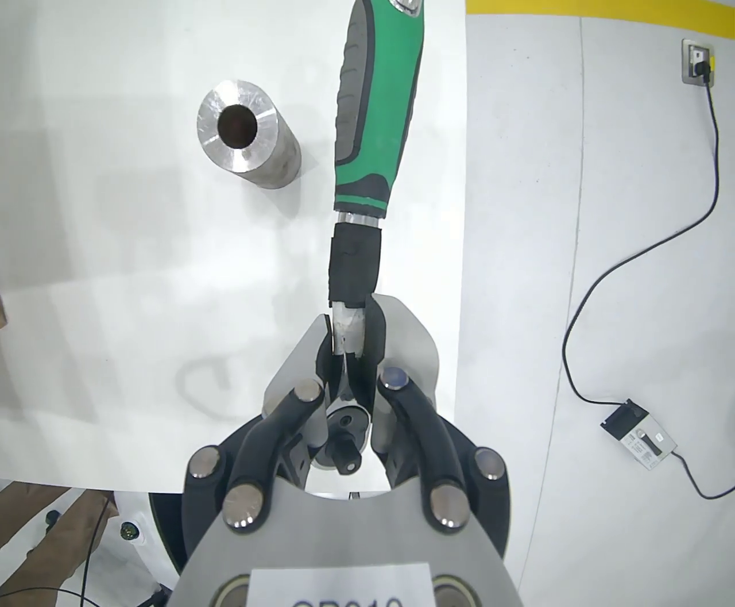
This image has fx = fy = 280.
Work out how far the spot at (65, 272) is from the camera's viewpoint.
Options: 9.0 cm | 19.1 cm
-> 19.1 cm
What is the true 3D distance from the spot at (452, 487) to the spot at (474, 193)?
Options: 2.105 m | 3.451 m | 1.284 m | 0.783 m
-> 0.783 m
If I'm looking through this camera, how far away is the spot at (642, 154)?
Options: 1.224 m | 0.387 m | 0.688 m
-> 0.688 m
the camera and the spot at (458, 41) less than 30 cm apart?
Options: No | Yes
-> Yes
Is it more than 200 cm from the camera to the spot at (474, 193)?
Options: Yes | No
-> No
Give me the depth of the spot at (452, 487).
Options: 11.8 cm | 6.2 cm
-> 6.2 cm
